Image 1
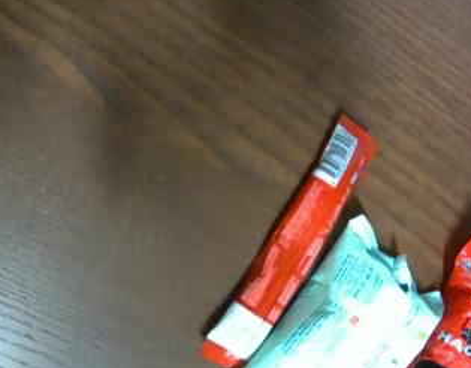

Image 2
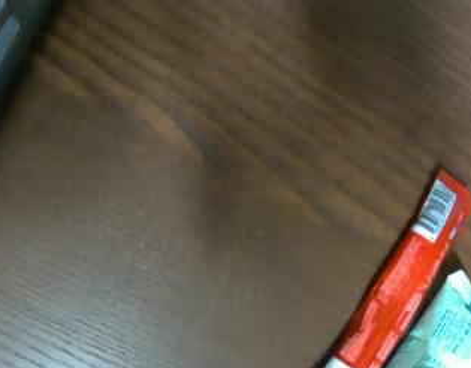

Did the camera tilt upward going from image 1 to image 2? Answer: yes
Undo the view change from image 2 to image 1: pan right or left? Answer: left
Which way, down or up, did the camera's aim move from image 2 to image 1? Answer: down
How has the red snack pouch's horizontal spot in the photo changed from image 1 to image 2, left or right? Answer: right
